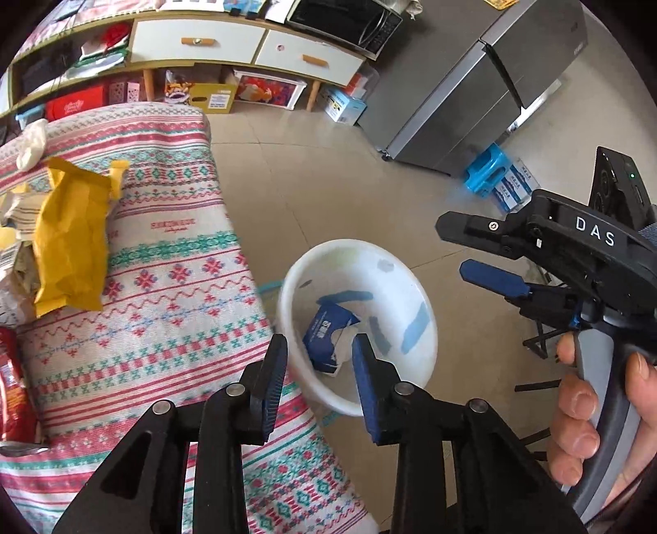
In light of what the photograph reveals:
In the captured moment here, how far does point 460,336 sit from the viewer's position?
809 millimetres

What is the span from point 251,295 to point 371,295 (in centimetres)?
20.2

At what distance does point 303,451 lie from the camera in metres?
0.154

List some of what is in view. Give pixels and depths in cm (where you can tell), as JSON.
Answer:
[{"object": "yellow bag", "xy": [72, 242]}, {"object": "pink-red-teal patterned cloth", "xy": [173, 288], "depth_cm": 16.5}]

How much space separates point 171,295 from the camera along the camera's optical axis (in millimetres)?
162

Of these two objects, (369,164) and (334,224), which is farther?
(369,164)

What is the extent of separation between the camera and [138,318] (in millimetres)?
141

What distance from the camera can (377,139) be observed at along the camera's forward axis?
45.25 inches

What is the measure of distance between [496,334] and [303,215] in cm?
99.8

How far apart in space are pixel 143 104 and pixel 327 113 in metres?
1.177

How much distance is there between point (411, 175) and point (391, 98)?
1.413 feet

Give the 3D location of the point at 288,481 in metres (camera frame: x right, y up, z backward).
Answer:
(-0.023, -0.147, -0.137)

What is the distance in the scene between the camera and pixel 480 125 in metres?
1.047

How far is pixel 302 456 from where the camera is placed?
151mm

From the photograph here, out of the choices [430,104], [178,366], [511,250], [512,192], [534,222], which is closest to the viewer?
[534,222]

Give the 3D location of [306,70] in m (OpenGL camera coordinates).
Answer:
(-0.064, 0.884, -0.821)

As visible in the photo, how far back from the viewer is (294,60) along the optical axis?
2.457 ft

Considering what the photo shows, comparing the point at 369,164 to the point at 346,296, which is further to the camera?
the point at 369,164
